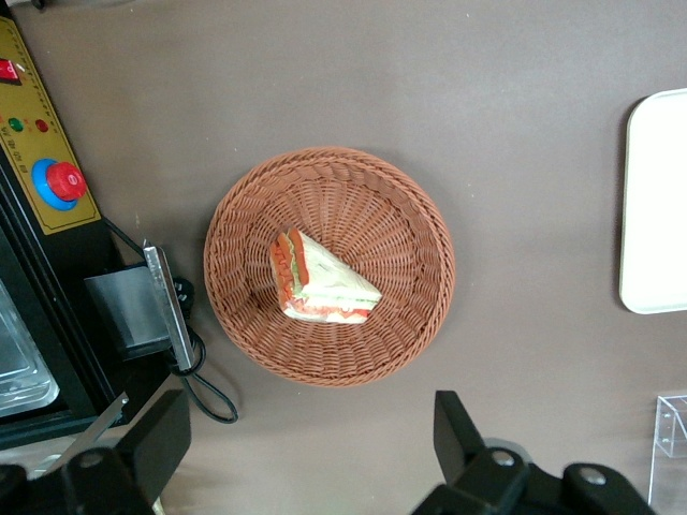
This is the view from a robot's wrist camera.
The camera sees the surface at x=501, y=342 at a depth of 56 cm.
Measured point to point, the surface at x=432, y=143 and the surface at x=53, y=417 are 53 cm apart.
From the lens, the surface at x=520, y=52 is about 46 cm away.
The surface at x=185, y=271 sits 55 cm from the camera.
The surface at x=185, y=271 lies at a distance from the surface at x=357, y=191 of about 25 cm.
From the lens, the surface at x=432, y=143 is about 49 cm away.
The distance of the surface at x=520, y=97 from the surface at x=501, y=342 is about 31 cm.
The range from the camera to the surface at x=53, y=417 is 45 cm.
